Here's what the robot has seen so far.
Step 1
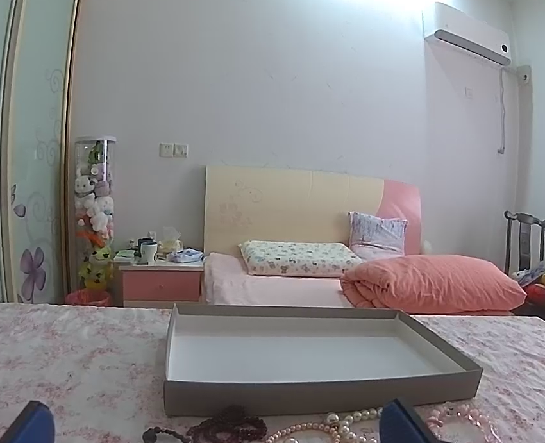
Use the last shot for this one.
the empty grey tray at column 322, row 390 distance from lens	0.31 metres
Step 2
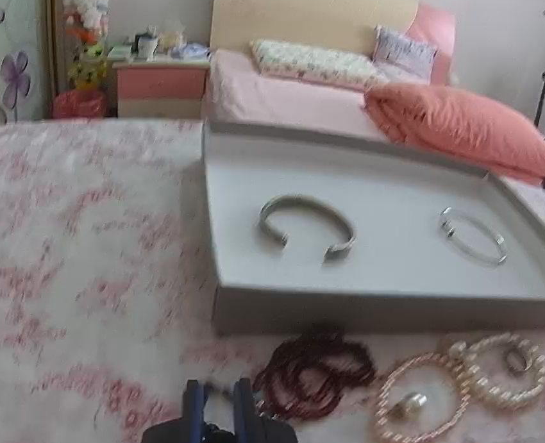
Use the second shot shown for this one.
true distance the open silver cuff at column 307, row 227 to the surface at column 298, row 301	0.10 metres
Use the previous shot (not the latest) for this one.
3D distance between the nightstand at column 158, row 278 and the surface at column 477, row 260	1.61 metres
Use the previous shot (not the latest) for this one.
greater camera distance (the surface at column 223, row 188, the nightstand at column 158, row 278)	the surface at column 223, row 188
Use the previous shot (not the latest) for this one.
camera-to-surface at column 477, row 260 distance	1.59 metres
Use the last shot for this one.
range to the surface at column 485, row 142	1.20 metres
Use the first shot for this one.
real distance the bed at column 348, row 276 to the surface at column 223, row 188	0.98 metres
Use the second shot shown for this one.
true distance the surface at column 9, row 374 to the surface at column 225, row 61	1.93 metres
